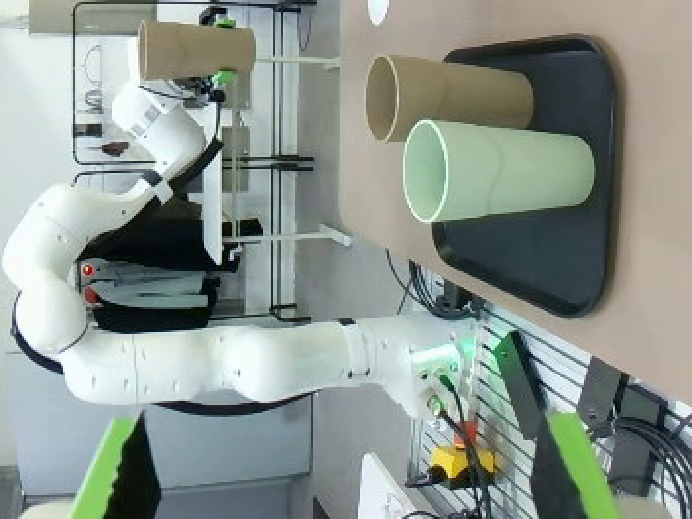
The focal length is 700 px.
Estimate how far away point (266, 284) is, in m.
4.455
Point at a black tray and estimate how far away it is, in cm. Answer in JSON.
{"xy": [539, 256], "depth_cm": 69.4}
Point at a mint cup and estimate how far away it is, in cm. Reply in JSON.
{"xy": [464, 170], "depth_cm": 55.0}
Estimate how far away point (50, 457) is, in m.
4.115
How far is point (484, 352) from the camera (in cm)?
107.0
